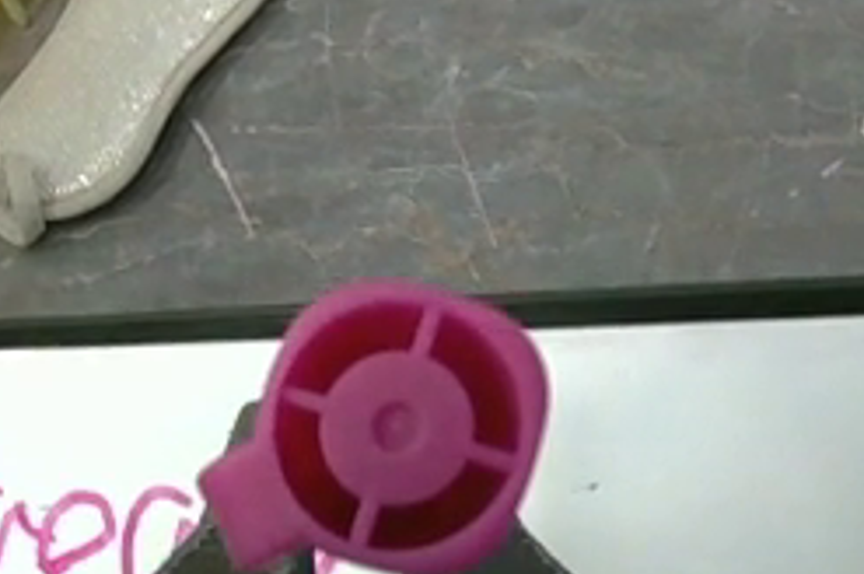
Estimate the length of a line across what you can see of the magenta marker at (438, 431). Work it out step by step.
Physical size: about 1.7 cm
Edges: (253, 421), (543, 438)
Size in pixels = sqrt((543 - 253)^2 + (438 - 421)^2) = 290 px
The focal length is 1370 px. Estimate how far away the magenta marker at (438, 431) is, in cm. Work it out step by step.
Depth = focal length * physical size / size in pixels = 1370 * 1.7 / 290 = 8.0 cm
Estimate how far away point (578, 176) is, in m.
0.430
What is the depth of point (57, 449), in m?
0.253
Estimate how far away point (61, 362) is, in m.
0.251
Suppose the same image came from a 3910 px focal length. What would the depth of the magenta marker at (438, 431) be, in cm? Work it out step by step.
Depth = focal length * physical size / size in pixels = 3910 * 1.7 / 290 = 22.9 cm
